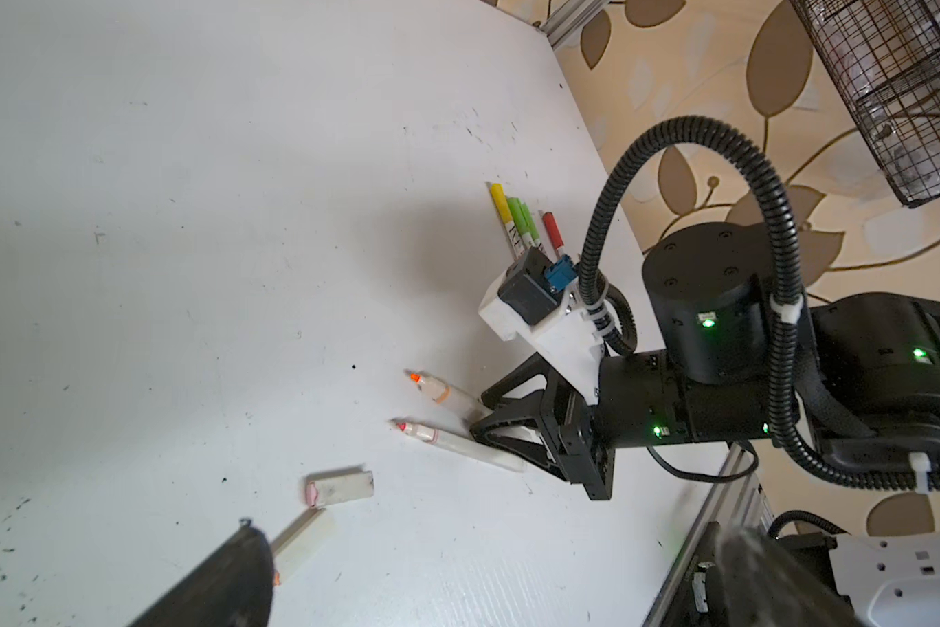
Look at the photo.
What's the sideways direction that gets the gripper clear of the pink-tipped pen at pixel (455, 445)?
right

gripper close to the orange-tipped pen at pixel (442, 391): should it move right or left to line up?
left

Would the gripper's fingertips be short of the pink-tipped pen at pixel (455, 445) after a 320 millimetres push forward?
No

